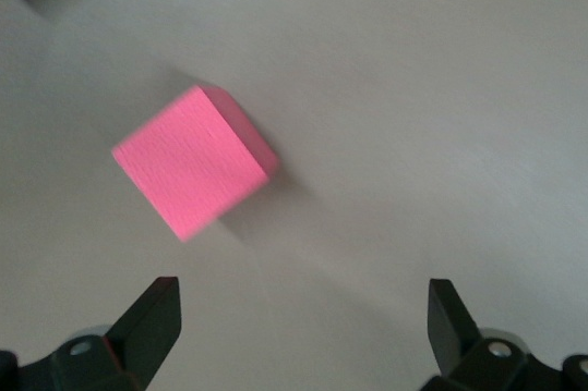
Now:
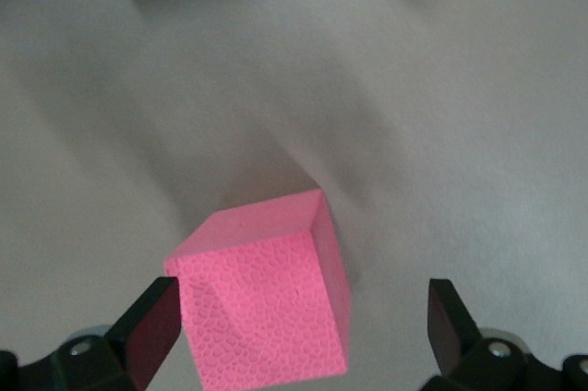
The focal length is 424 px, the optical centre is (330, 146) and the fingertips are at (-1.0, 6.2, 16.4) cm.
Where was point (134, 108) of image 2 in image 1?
[63, 85]
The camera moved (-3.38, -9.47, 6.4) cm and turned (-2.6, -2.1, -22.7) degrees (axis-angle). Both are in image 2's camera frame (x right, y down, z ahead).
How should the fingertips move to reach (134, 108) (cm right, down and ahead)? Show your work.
Match in image 1: (63, 85)
Lens distortion: small
Corrected for the turn = (63, 85) rotated by (2.6, 2.1, 22.7) degrees = (128, -28)
Disparity in y = -28 - 108 = -136 px
Pixels from centre = -28 - 146 = -174 px
Depth = (focal length × move down - pixels from centre × move ahead) / disparity = (424 × (-9.47) - (-174) × 6.4) / (-136) = (-4015.28 - (-1113.6)) / (-136) = -2901.68 / (-136) = 21.3 cm
Right of the camera = (x - centre x) × depth / focal length = (134 - 330) × 21.3 / 424 = -9.8 cm
Down from the camera = (y - centre y) × depth / focal length = (108 - 146) × 21.3 / 424 = -1.9 cm
Offset = (right, down, depth) - fingertips = (-9.8, -1.9, 21.3) - (-1.0, 6.2, 16.4) = (-8.8, -8.1, 4.9) cm
Is that point where the fingertips would close? no
